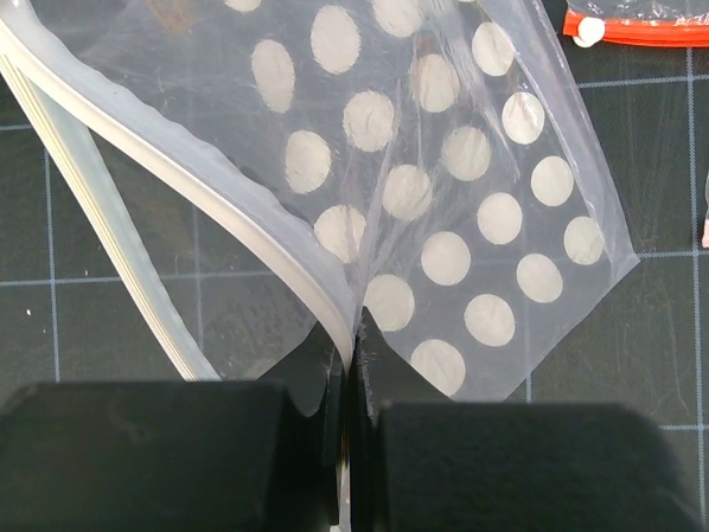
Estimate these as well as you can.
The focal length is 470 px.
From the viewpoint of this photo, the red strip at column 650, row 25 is 0.276 m away.
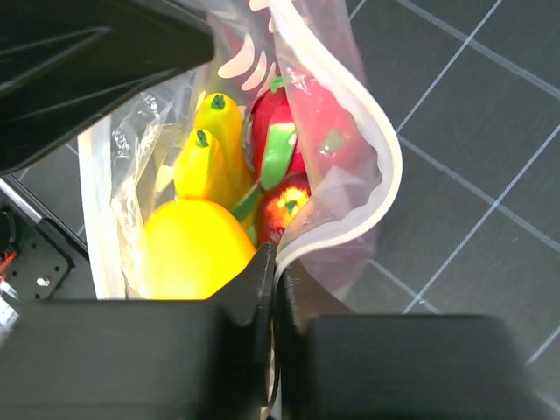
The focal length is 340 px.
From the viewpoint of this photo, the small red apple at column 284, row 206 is 0.186 m away.
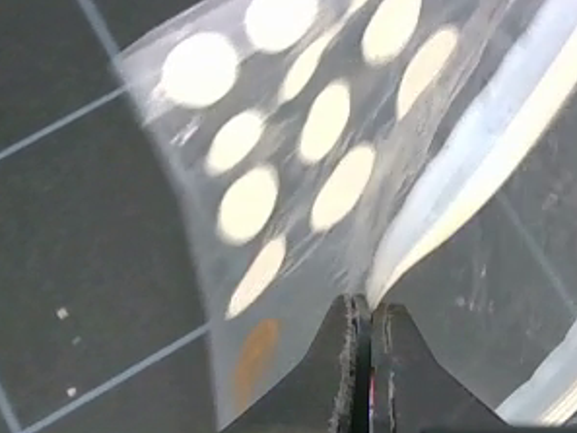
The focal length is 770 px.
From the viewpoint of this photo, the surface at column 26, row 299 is 0.320 m away.
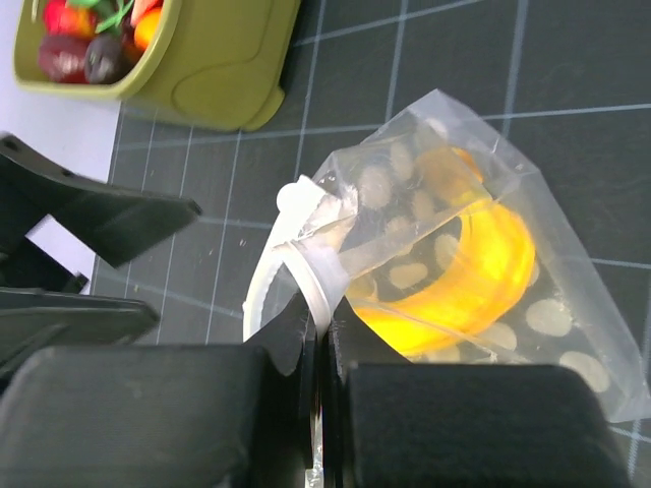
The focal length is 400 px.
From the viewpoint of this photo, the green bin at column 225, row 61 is 0.379 m away.
